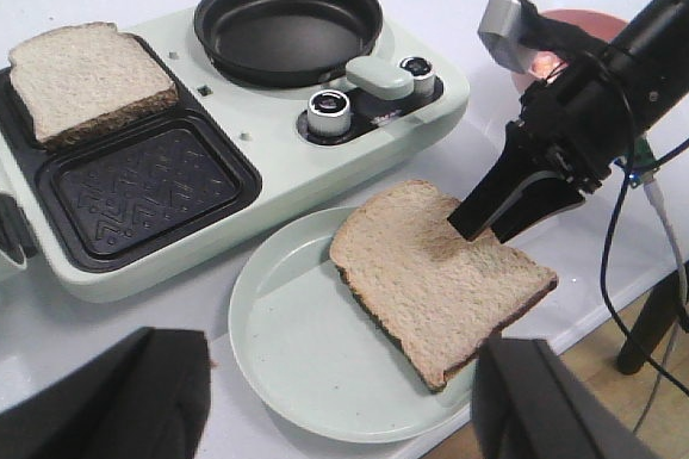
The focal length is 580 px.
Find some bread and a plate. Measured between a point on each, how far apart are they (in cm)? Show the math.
Bread: pixel (438, 290), depth ≈ 39.5 cm
Plate: pixel (314, 355), depth ≈ 38.9 cm
Gap in the image plane ≈ 9.4 cm
Depth gap = 39.5 − 38.9 = 0.6 cm
Total distance = √(gap in the image plane² + depth gap²) = √(9.4² + 0.6²) = 9.4 cm
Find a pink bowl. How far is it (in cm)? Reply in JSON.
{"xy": [602, 25], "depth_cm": 56.0}
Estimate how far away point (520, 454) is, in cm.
8.5
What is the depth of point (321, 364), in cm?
38.5
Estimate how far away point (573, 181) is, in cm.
36.6
